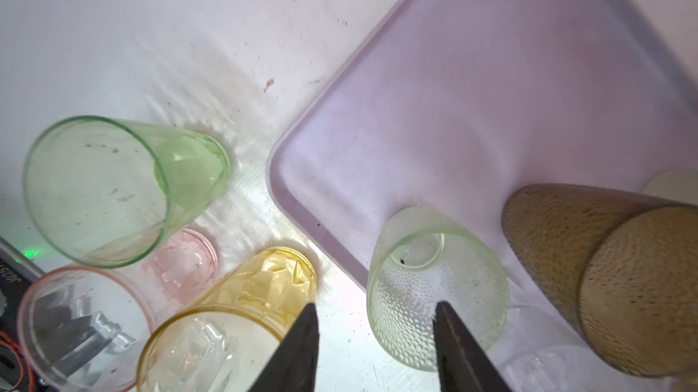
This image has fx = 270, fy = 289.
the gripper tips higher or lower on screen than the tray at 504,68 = lower
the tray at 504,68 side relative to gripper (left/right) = right
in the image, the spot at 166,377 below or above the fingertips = below
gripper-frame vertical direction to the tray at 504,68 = up
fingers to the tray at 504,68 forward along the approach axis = 6 in
